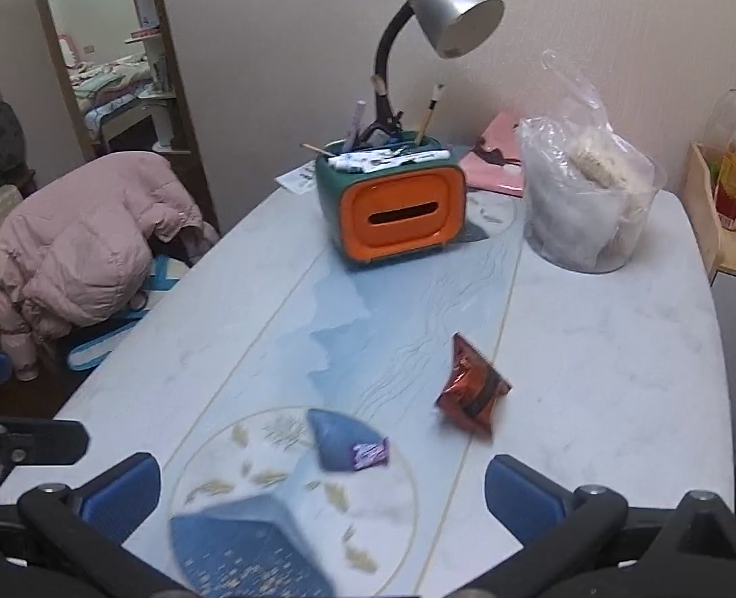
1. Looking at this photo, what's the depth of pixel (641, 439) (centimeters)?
~47.7 cm
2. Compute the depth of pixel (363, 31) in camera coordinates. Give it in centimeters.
~99.8 cm
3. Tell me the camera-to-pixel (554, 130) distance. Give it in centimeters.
~66.1 cm
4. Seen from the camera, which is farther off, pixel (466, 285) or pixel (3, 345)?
pixel (3, 345)
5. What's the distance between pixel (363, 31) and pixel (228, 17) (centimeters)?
~35.4 cm
